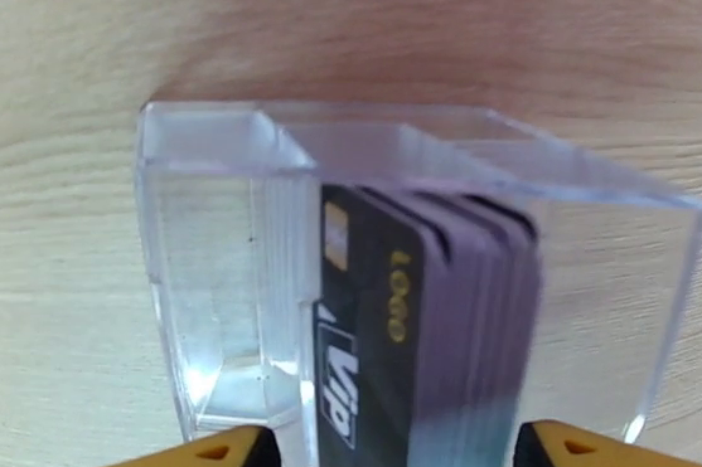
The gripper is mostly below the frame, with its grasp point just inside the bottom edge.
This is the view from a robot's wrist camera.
Q: Please find the distance between the card holder located at (223, 259) and the gripper's fingertips.
A: Roughly 3.0 in.
